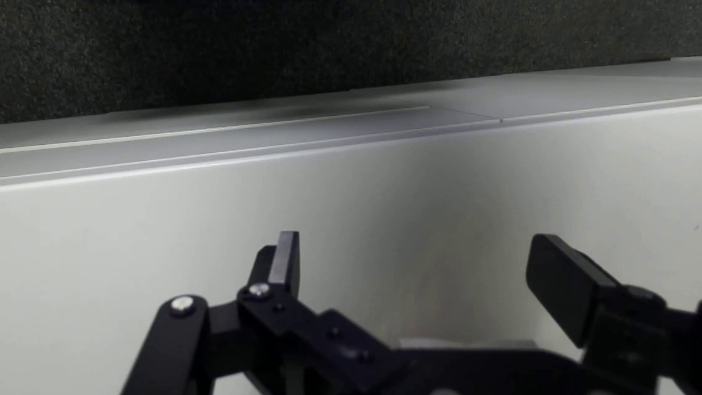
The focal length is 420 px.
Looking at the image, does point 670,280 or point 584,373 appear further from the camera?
point 670,280

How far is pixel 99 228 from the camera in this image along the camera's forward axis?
0.34m

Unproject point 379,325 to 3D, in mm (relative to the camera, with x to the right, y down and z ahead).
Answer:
(30, 132, 439)

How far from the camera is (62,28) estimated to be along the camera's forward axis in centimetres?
102.8

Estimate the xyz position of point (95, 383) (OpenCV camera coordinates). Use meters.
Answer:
(-0.237, 0.173, 0.381)

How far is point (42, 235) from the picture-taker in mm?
335

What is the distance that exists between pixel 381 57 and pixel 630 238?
3.057 ft

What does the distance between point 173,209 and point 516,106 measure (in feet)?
1.31

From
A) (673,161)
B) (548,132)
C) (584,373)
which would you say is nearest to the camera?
(584,373)

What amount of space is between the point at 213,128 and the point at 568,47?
1.29 metres

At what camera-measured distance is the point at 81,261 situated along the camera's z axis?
34.8cm

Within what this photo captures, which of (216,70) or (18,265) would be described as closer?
(18,265)

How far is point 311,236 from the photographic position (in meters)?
0.39

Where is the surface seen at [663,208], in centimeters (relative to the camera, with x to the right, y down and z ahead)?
(34.6, 1.2, 48.8)

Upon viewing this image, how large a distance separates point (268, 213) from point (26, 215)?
0.635 feet

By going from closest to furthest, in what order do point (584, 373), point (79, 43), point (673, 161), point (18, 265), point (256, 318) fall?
point (584, 373) < point (256, 318) < point (18, 265) < point (673, 161) < point (79, 43)

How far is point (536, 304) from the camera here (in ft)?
1.58

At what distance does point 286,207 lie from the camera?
38.1cm

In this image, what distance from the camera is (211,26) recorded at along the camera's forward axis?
1.12m

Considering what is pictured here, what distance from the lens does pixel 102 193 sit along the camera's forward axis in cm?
33.8

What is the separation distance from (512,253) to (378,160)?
0.604 feet

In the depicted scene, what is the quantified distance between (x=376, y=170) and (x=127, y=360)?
0.29 metres

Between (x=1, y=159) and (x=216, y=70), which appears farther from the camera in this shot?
(x=216, y=70)
